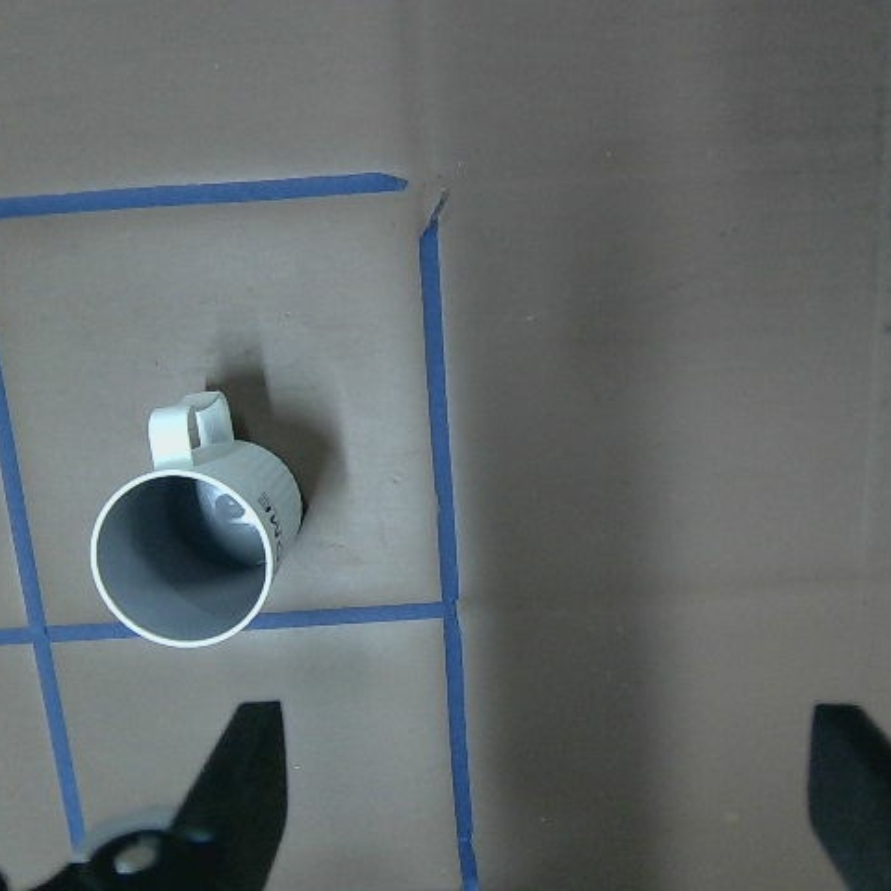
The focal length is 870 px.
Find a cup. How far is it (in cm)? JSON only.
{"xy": [190, 539], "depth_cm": 47.5}
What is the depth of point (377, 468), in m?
0.478
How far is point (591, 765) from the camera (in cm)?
52.1
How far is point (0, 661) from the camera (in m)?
0.504
